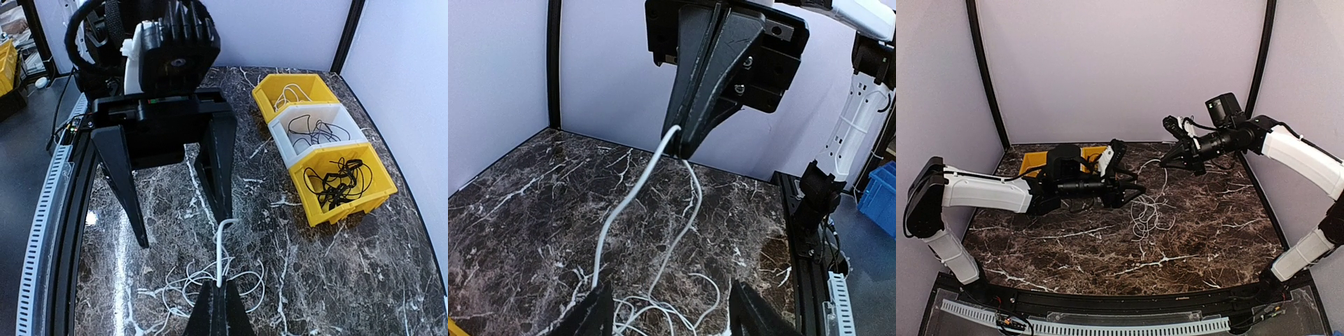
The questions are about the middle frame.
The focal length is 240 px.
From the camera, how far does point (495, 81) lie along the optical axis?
0.47 metres

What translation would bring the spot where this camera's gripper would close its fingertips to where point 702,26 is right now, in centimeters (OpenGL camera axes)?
(1.6, 12.5, -1.3)

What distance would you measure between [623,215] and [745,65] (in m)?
0.37

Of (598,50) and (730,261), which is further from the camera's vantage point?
(598,50)

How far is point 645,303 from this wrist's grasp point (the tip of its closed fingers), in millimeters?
249

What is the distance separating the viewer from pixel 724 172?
0.61 m

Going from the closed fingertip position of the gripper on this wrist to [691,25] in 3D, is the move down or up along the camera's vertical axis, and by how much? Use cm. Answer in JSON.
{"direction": "up", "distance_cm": 12.6}

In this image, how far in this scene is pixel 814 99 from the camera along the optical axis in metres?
0.53

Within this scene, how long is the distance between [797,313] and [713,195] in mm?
306

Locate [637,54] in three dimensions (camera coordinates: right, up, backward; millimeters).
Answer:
(-75, 307, -592)

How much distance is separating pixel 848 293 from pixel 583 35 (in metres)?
0.90

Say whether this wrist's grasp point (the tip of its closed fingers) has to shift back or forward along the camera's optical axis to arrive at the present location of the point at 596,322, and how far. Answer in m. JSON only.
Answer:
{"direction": "back", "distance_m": 0.026}

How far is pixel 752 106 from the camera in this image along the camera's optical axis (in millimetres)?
155

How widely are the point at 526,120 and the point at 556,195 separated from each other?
13.10 inches

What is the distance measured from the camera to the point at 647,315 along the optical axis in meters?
0.28

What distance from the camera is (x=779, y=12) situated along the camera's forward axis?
10.9cm

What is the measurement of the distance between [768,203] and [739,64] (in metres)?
0.49

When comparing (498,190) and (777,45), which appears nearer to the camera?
(777,45)

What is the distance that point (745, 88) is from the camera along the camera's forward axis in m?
0.14

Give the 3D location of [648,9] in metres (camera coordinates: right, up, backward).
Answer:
(-0.011, 0.096, -0.123)

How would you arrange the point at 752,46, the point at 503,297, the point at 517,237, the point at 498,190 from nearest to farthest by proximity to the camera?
the point at 752,46 < the point at 503,297 < the point at 517,237 < the point at 498,190

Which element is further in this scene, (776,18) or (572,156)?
(572,156)

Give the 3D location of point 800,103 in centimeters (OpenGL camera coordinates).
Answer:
(35.6, 17.2, -55.0)

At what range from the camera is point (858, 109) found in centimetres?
30.3

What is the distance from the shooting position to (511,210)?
39.5 cm

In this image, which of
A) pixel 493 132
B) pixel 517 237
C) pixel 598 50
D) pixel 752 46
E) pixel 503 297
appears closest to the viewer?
pixel 752 46

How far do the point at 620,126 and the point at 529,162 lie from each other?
29.8 centimetres
